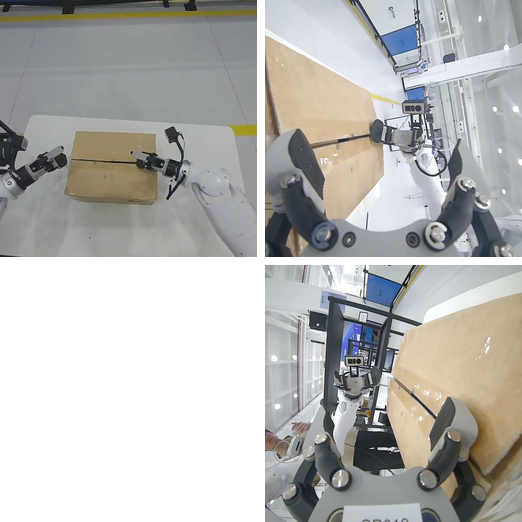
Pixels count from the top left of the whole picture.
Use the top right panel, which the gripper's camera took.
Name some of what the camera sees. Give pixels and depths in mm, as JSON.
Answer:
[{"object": "box", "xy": [318, 104], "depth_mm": 203}]

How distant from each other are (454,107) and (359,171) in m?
7.722

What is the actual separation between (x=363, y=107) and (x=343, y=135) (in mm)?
129

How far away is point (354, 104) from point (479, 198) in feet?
0.925

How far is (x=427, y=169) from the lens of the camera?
497 mm

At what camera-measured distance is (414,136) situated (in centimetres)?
38.4

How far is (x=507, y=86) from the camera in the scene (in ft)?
20.630

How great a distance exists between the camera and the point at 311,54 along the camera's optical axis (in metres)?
1.370

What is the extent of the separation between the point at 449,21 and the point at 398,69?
2.673m

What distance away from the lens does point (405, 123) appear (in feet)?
11.164

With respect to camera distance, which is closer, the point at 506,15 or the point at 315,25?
the point at 315,25

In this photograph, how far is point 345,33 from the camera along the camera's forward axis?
2.183 metres

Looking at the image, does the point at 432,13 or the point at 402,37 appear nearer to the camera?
the point at 402,37

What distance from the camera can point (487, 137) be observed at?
685.8 cm

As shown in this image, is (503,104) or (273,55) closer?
(273,55)

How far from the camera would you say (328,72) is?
24.2 cm

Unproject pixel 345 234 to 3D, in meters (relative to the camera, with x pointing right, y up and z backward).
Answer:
(-0.020, -0.044, -0.059)

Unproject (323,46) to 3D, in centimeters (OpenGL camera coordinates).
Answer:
(-75.3, 88.5, -158.2)
